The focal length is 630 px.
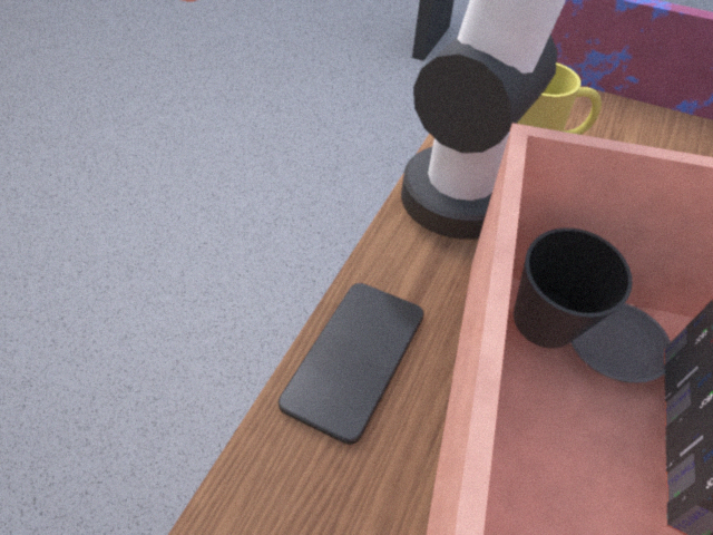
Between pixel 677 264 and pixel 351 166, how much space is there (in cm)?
148.8

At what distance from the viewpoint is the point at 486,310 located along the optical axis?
1.290ft

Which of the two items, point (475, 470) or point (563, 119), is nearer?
point (475, 470)

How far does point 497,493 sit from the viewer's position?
49.0 centimetres

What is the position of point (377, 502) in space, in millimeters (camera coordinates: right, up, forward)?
(15, -177, 482)

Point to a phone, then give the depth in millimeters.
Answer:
(351, 363), 553 millimeters

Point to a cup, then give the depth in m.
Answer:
(570, 283), 0.568 m

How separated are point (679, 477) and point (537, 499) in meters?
0.10

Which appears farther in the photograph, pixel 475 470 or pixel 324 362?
pixel 324 362

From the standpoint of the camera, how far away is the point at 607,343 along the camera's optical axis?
58.5cm

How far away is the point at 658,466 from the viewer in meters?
0.51

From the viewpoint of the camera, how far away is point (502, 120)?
55.6 cm

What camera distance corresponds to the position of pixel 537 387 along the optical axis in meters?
0.56

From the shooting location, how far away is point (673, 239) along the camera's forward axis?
0.56 metres

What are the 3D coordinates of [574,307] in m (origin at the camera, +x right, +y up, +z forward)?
(0.193, -0.035, 0.575)

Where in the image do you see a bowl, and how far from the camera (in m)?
[624,347], 0.584 m

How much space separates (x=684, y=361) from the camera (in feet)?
1.69

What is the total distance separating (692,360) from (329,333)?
0.29 m

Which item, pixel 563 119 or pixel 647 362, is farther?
pixel 563 119

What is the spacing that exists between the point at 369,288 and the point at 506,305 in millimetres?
229
